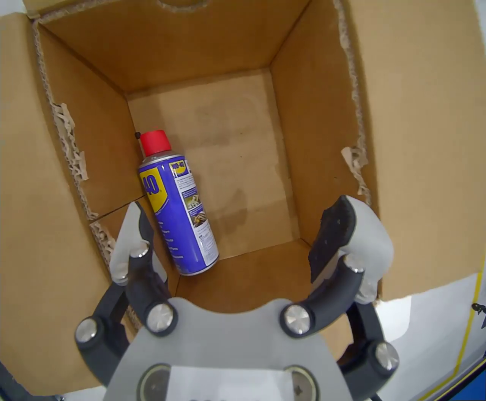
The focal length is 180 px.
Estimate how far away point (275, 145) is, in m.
0.288
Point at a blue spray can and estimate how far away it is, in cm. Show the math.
Location: (177, 208)
Edge pixels: (149, 132), (202, 272)
Size in the image = √((202 - 149)² + (272 - 132)²) = 150 px
Actual size ≈ 19.4 cm
Distance = focal length × actual size / size in the image = 180 × 19.4 / 150 = 23.3 cm
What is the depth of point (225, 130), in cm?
27.6
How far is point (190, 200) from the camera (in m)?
0.232
